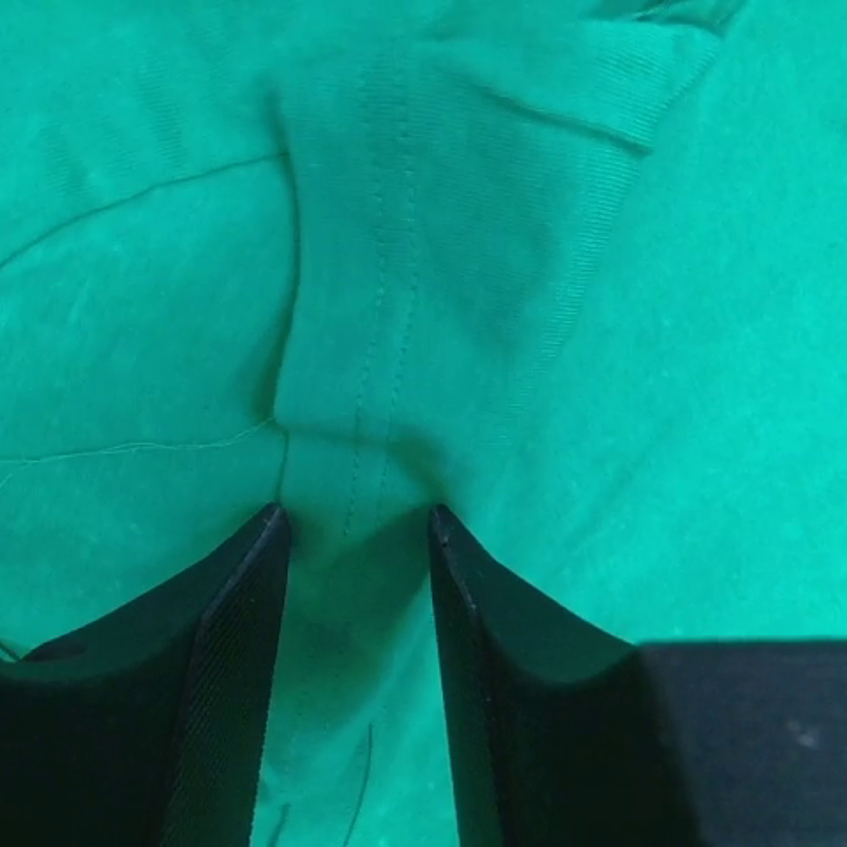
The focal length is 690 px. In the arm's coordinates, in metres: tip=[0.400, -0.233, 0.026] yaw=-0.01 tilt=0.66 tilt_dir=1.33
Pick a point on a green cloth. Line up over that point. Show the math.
Green cloth: pixel (581, 272)
Going straight down, the gripper lands at: (353, 516)
Offset right in the picture ≈ 0.049 m
Offset up in the picture ≈ 0.051 m
Picture right, in the arm's axes = (cos(yaw), sin(yaw)) = (cos(-0.01), sin(-0.01)) = (1.000, -0.010)
Picture up, in the arm's axes = (-sin(yaw), cos(yaw)) = (0.010, 1.000)
Move = offset right × picture right + offset up × picture up = 0.049 × (1.000, -0.010) + 0.051 × (0.010, 1.000) = (0.050, 0.051) m
Goal = tip + move = (0.400, -0.233) + (0.050, 0.051) = (0.450, -0.182) m
Distance to move = √(0.050² + 0.051²) = 0.071 m
Already lined up (within 0.02 m)? 0.071 ≥ 0.02, so no
